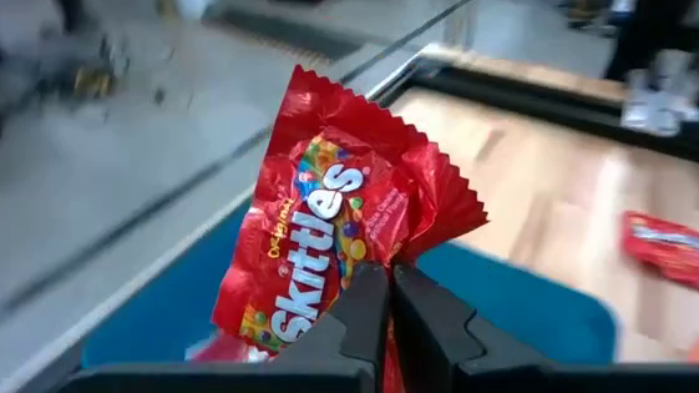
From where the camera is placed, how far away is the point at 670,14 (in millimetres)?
603

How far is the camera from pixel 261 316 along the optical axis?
0.12m

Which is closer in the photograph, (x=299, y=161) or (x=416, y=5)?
(x=299, y=161)

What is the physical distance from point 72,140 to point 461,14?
3188 millimetres

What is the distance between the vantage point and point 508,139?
1.625 feet

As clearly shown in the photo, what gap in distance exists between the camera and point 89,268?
145.1 centimetres

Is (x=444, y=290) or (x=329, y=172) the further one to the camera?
(x=329, y=172)

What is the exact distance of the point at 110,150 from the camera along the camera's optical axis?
2066 mm

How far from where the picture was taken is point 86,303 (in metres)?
1.33

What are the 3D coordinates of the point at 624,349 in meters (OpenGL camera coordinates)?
(0.198, -0.110, -0.282)

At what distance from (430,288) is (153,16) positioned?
4368 millimetres

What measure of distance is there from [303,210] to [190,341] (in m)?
0.22

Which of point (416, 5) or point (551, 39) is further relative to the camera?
point (416, 5)

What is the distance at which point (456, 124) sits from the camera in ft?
1.71

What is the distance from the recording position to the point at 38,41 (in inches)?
119.64

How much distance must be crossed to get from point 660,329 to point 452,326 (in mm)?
322

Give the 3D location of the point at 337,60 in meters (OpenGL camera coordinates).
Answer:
(-0.089, 0.980, -2.942)
